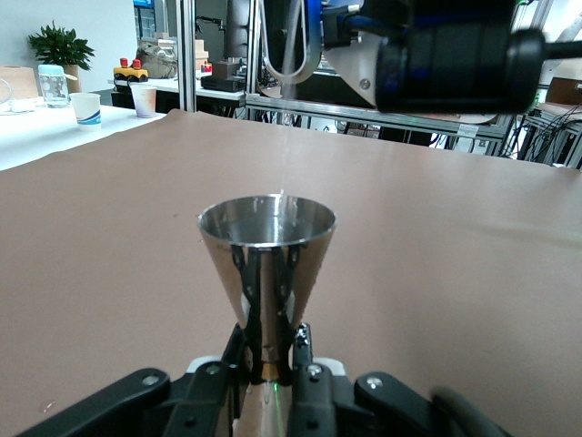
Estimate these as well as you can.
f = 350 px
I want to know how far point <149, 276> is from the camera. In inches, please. The distance between the lens and point <149, 276> is 14.8 in.
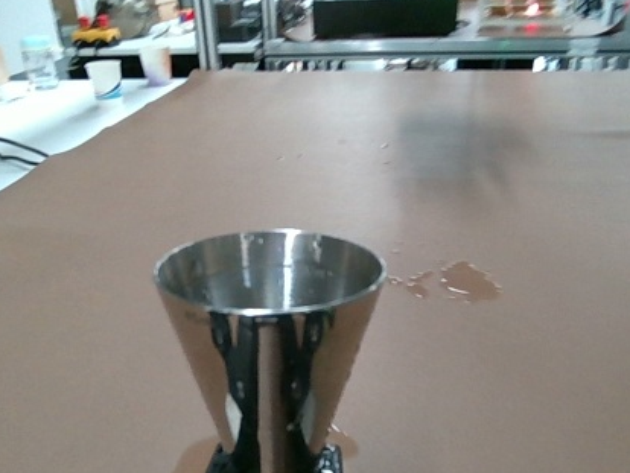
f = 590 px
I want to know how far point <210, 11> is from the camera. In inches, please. The distance between the lens and point <210, 11> is 56.3 in.
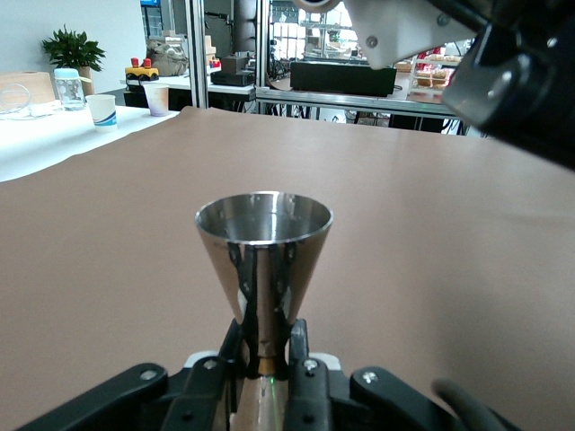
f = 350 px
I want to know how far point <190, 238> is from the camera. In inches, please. The distance between the lens and point <190, 238> is 17.3 in.
